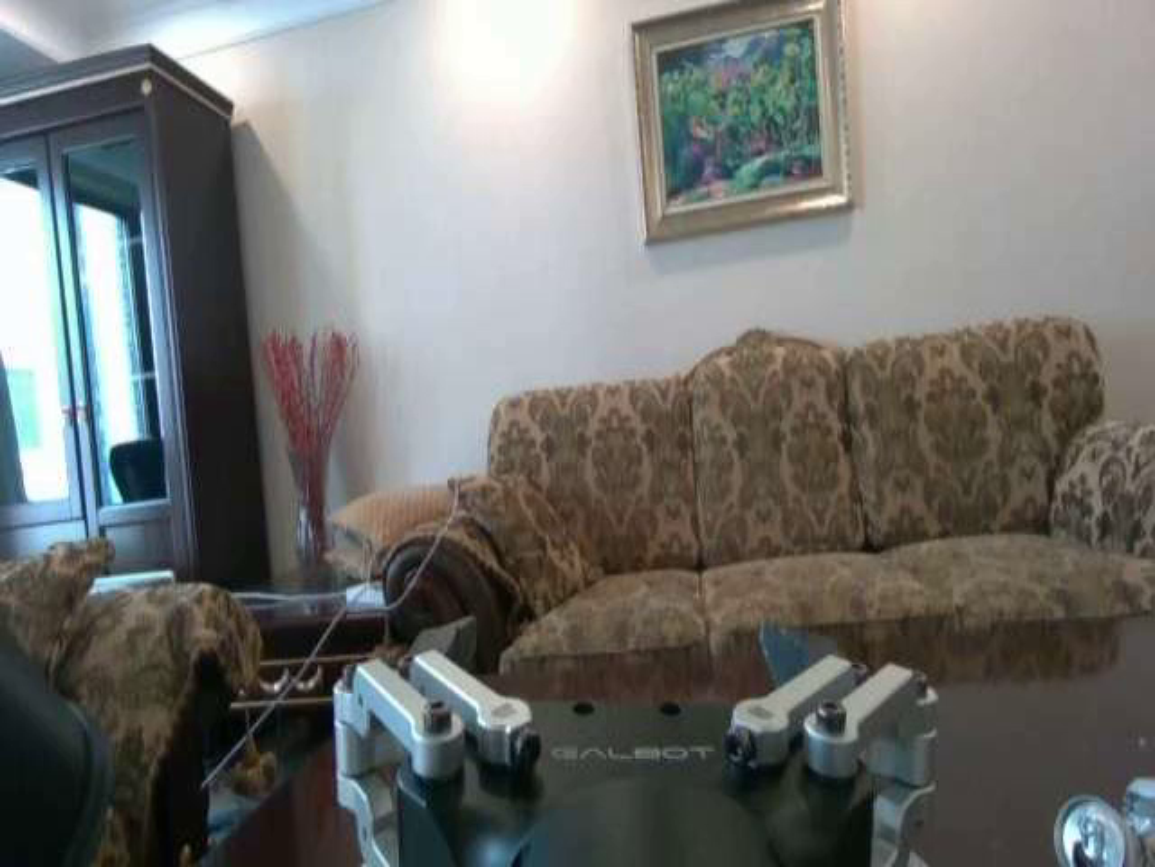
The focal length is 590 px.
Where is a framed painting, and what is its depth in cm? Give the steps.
Location: (740, 82)
Edges: (640, 124), (845, 111)
Span in pixels = sqrt((845 - 640)**2 + (124 - 111)**2) = 205 px
Real span ~ 77.0 cm
Distance from the camera = focal length * real span / span in pixels = 590 * 77.0 / 205 = 221.6 cm
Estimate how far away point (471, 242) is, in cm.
244.4
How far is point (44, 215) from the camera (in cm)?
229.1
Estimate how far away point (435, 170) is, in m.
2.46
